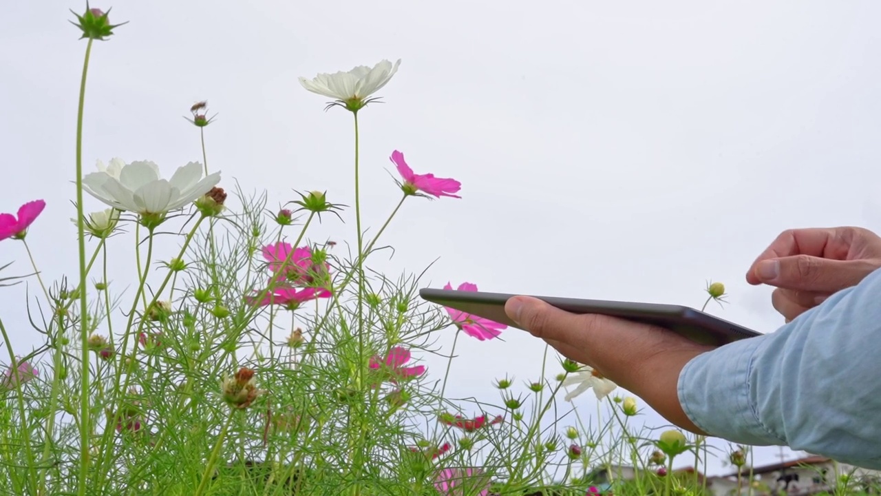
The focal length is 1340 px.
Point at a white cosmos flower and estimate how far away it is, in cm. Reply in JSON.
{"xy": [150, 186], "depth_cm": 79.6}
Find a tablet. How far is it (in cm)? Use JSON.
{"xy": [615, 309], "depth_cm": 83.4}
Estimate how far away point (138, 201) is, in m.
0.803
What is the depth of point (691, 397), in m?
0.759
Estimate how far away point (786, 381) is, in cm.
70.0
